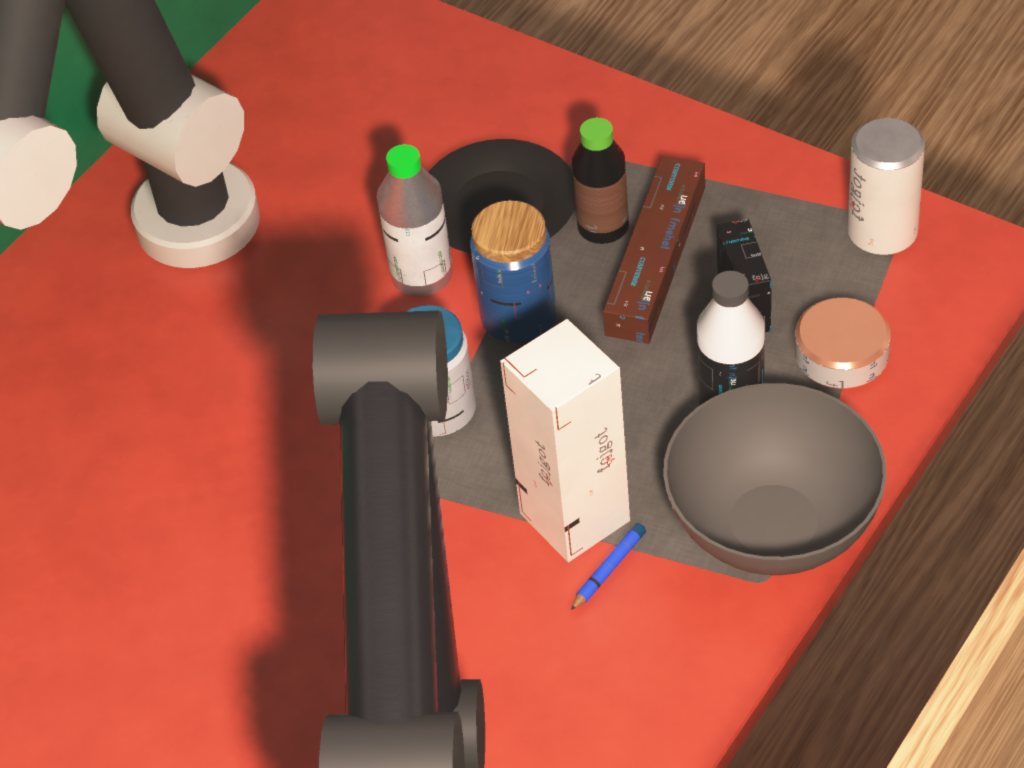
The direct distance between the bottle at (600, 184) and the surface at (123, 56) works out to 1.5 feet.
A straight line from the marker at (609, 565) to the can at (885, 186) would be 1.5 feet long.
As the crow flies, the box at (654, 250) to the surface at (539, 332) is 0.4 feet.
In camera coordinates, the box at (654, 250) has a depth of 7.1 feet.
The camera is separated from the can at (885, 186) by 6.9 feet.
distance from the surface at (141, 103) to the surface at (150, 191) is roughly 0.6 feet
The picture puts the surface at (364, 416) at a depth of 4.9 feet.
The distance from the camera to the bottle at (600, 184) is 7.1 feet.
